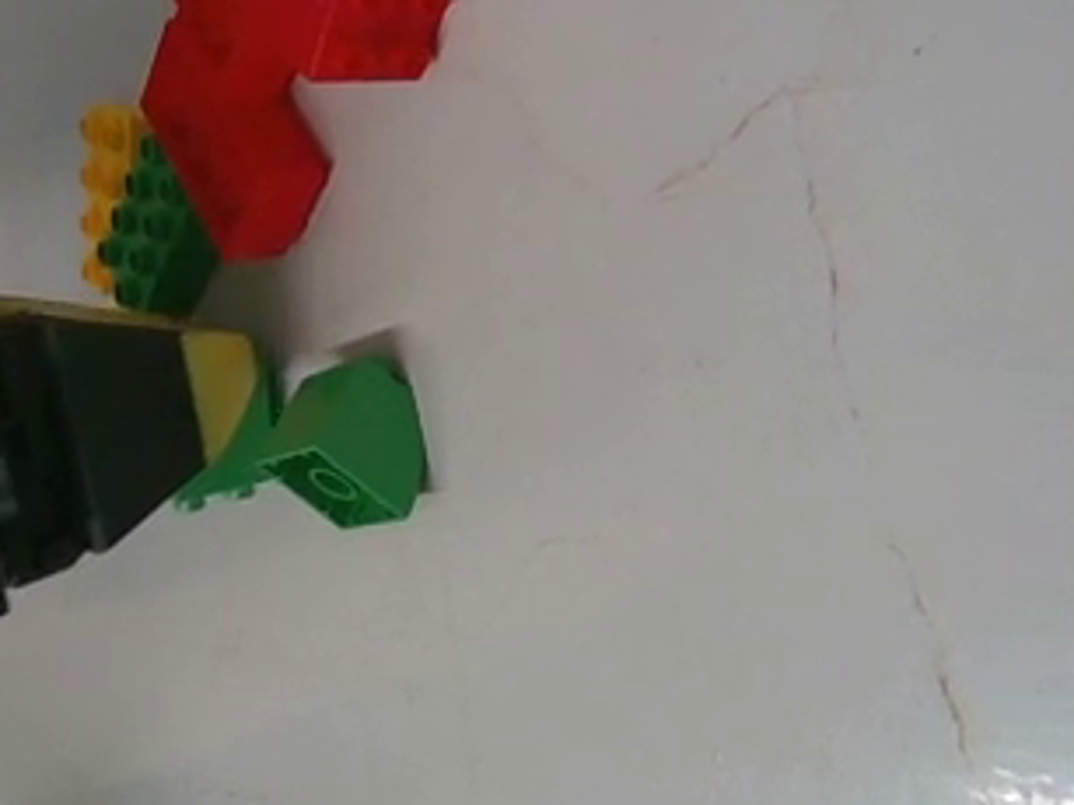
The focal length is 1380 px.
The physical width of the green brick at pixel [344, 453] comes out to 3.7 centimetres.
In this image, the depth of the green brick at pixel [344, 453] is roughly 33.6 centimetres.
